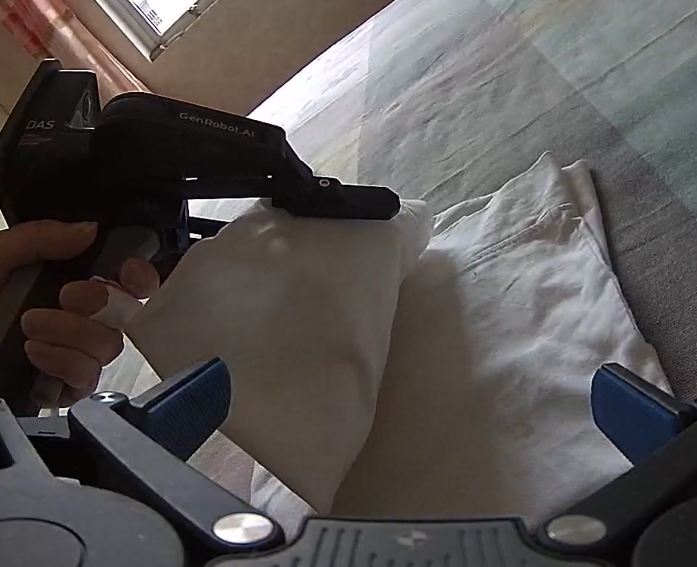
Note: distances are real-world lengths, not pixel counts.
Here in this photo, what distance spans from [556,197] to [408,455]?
6.96 inches

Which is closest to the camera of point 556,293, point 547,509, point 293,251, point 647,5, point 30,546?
point 30,546

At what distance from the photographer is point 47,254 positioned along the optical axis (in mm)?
215

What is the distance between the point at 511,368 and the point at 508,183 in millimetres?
156

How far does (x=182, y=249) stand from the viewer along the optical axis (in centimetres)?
24.9

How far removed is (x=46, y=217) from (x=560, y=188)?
0.287 metres

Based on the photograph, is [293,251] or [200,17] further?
[200,17]

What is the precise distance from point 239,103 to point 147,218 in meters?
2.736

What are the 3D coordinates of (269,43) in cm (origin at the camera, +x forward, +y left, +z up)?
(260.0, 41.3, 116.8)

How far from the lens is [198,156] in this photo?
0.716 feet

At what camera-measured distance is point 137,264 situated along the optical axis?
227mm

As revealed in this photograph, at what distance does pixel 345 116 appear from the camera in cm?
84.4

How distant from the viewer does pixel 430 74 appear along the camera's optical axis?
694 millimetres

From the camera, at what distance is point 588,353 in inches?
9.34

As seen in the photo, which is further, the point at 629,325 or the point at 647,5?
the point at 647,5

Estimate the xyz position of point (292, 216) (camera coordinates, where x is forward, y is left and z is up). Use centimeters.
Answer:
(24.7, 2.5, 2.9)

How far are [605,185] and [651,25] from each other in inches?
8.37

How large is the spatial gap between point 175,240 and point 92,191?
0.145 ft

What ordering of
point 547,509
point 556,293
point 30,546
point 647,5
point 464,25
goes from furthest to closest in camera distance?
point 464,25, point 647,5, point 556,293, point 547,509, point 30,546

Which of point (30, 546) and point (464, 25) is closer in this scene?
point (30, 546)

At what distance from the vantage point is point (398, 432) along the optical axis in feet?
0.965

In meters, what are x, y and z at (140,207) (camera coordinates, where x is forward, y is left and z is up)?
(0.233, 0.091, 0.031)

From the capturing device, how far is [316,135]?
881 millimetres
